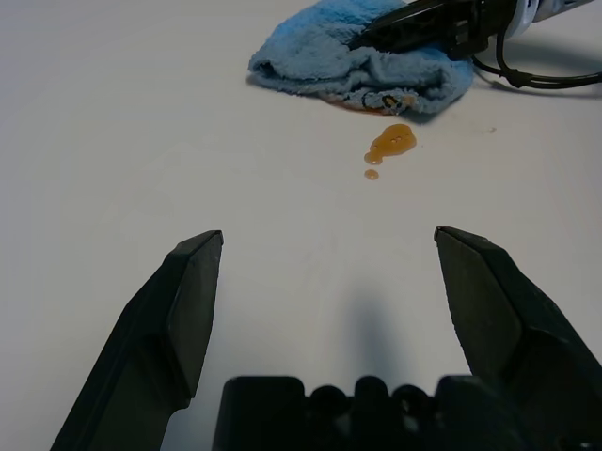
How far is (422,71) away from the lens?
281mm

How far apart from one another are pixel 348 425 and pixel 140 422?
4.4cm

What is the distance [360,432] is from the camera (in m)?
0.054

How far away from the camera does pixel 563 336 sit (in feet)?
0.236

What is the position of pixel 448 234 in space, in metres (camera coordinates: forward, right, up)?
(0.117, 0.046, -0.002)

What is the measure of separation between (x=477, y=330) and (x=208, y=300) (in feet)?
0.241

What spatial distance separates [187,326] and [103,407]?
1.09 inches

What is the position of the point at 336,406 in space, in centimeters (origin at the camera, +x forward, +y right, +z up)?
(6.0, 0.6, -2.9)

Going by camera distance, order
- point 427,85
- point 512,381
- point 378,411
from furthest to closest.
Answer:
point 427,85, point 512,381, point 378,411

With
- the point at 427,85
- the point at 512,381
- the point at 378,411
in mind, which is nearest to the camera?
the point at 378,411

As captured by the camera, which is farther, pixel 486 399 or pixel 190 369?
pixel 190 369

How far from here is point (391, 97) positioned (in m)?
0.286

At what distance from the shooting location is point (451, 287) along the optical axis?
0.113 meters

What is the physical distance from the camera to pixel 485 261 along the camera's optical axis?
9.3 centimetres

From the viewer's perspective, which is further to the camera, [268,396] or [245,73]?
[245,73]

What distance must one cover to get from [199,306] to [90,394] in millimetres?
36

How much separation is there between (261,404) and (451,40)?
0.323 metres

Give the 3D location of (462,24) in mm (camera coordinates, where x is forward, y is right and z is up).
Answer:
(288, 126, 159)

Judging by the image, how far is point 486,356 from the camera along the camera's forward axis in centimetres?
9.0

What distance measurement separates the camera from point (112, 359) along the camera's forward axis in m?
0.071

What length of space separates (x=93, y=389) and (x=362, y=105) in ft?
0.884

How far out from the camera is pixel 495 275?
0.291 ft

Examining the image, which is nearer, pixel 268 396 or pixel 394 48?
pixel 268 396
